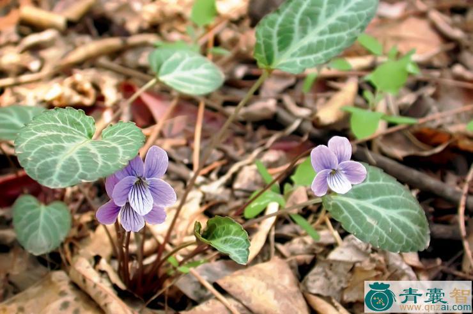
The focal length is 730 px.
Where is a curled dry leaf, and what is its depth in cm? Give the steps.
Position in the image: (337, 104)
Opposite edges: (318, 125), (357, 80)
Size in pixels = sqrt((357 - 318)**2 + (125 - 80)**2) = 60 px
Actual size ~ 2.4 cm
Depth = focal length * actual size / size in pixels = 730 * 2.4 / 60 = 29.2 cm
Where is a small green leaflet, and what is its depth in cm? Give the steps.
Position in the image: (73, 148)
Opposite edges: (15, 149), (142, 143)
Size in pixels = sqrt((142 - 15)**2 + (149 - 143)**2) = 127 px
Actual size ~ 3.2 cm
Depth = focal length * actual size / size in pixels = 730 * 3.2 / 127 = 18.4 cm
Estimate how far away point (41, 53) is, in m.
0.329
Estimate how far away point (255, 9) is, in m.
0.344
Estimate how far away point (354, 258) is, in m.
0.240
